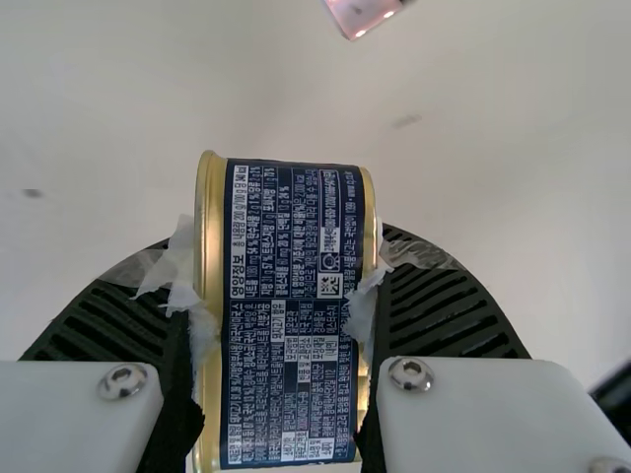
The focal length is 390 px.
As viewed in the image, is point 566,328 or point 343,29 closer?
point 343,29

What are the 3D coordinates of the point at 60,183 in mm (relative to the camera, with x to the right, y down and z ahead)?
(-172, -31, 258)

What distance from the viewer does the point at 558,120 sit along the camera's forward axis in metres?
0.306

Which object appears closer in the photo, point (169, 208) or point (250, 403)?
point (250, 403)

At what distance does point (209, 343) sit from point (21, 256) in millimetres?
237

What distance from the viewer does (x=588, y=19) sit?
0.295 meters

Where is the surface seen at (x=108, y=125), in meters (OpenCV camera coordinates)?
(-0.140, -0.071, 0.258)

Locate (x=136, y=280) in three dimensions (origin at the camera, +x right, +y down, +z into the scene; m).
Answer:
(-0.046, 0.013, 0.098)

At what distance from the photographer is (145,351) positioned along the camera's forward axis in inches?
3.15

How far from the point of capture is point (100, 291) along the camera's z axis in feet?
0.308

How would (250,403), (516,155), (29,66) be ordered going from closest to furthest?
(250,403)
(29,66)
(516,155)

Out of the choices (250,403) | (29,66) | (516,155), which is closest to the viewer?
(250,403)

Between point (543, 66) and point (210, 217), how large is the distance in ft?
1.016

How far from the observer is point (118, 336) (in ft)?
0.269

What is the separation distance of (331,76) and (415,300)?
8.88 inches

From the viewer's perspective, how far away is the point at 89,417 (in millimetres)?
60

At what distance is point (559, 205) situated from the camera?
321 mm

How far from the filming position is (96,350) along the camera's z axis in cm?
7.9

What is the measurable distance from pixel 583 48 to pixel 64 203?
402 mm

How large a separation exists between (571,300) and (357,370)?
0.314m

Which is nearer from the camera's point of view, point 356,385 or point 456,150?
point 356,385

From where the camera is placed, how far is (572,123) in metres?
0.309

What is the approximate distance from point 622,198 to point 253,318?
366 mm
